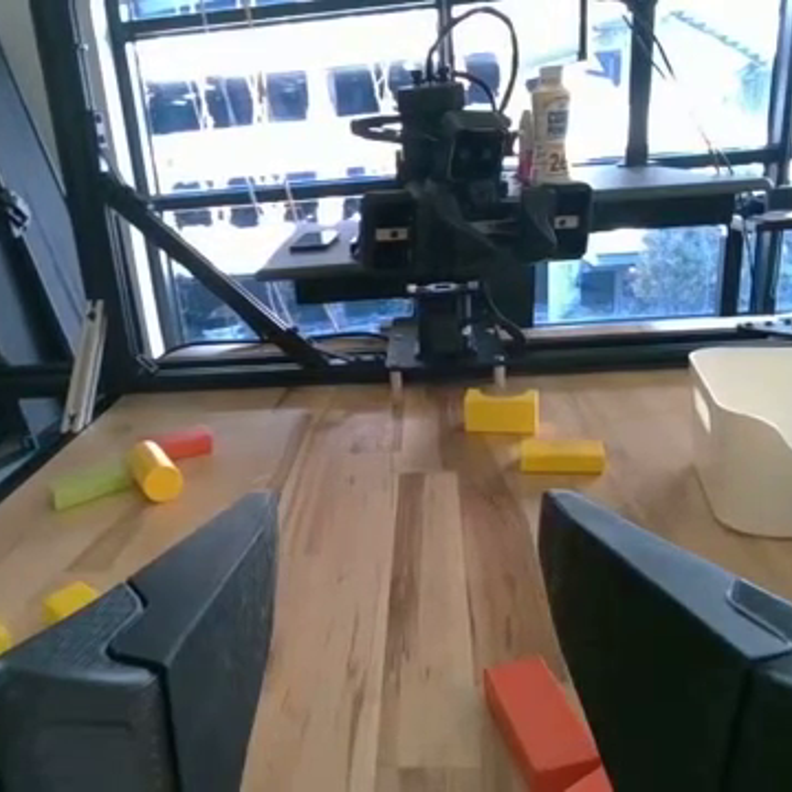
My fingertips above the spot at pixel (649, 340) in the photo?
No.
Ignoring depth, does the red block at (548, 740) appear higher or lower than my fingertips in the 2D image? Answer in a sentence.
The red block at (548, 740) is lower in the 2D image.
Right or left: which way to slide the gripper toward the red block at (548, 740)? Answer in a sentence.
For alignment with the red block at (548, 740), the direction of travel is right.
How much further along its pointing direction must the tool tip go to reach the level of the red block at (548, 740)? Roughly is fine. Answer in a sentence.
The axial distance from the jaws to the red block at (548, 740) is 0.12 metres.
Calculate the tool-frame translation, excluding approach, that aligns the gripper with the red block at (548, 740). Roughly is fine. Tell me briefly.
You'd move 0.07 metres right and 0.17 metres down.
